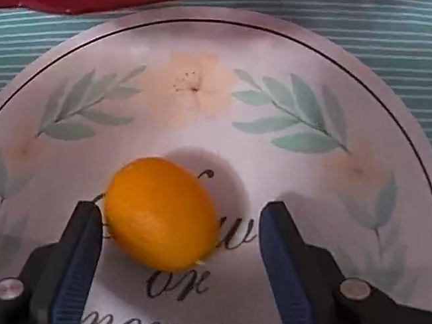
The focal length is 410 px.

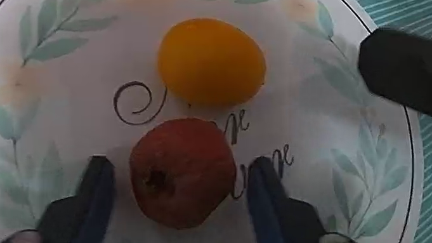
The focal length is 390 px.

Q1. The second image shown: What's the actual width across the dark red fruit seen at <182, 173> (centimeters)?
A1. 3.2 centimetres.

